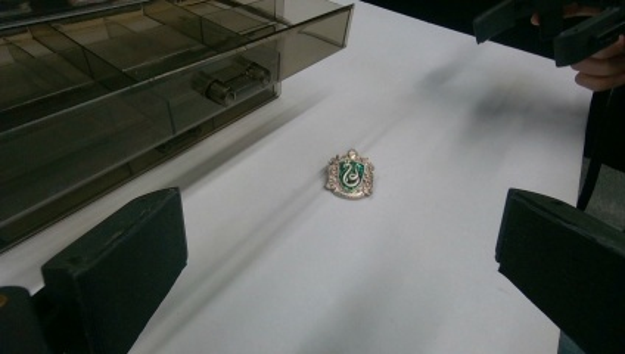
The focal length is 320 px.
<question>Guess how far the spot at pixel column 40, row 120 is from the lens.</question>
<answer>~9.8 centimetres.</answer>
<question>I'm trying to tell which is farther from the camera, the spot at pixel column 115, row 329 or the spot at pixel column 115, row 177.</question>
<answer>The spot at pixel column 115, row 177.</answer>
<question>The spot at pixel column 218, row 83 further away than the spot at pixel column 473, row 177? (yes/no)</question>
<answer>No.</answer>
<question>From the spot at pixel column 40, row 120, how far is the spot at pixel column 218, row 83?</question>
<answer>~6.7 centimetres.</answer>
<question>Judge whether the spot at pixel column 596, row 86 lies more than 15 centimetres away from the camera. (yes/no)</question>
<answer>Yes.</answer>
